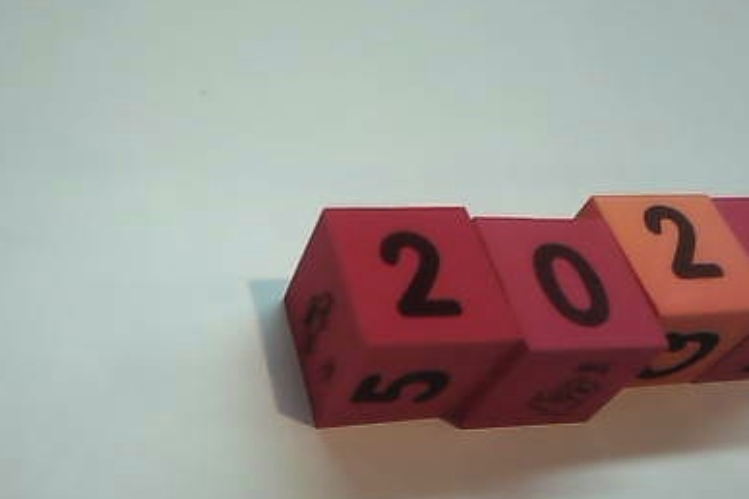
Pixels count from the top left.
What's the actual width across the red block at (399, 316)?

Approx. 7.3 cm

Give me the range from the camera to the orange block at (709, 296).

Approx. 28.6 cm

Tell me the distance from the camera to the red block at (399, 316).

Approx. 24.9 cm

